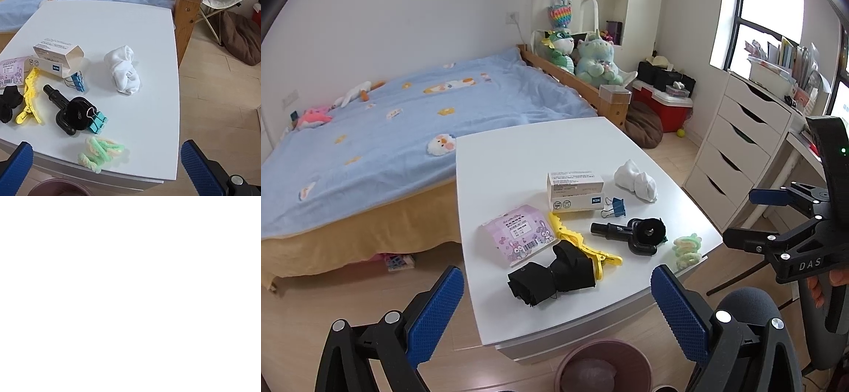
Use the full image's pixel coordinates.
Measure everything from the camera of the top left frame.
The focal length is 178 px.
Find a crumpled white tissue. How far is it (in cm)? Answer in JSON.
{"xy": [124, 72], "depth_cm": 23.0}
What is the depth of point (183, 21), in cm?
42.2
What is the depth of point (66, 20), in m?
0.37
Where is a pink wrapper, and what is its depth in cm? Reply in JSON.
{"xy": [9, 72], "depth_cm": 26.3}
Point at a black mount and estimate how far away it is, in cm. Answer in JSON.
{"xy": [71, 113], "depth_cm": 21.8}
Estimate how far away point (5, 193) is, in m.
0.07
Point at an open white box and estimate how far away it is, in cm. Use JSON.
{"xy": [58, 56], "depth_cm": 24.2}
